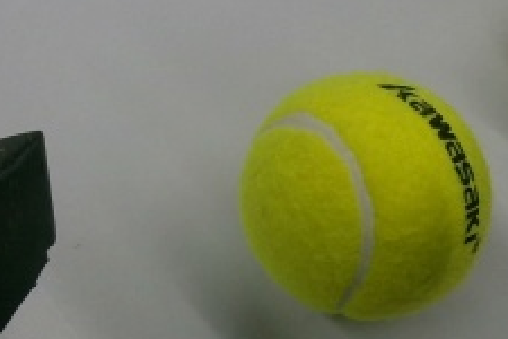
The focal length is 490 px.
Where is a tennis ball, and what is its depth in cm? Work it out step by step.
Position in the image: (366, 181)
Edge pixels: (244, 166), (485, 226)
Apparent span = sqrt((485 - 244)^2 + (226 - 166)^2) = 248 px
Actual span: about 5.9 cm
Depth = focal length * actual span / apparent span = 490 * 5.9 / 248 = 11.7 cm
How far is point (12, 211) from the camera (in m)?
0.074
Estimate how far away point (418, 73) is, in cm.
19.7
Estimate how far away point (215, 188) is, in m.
0.171
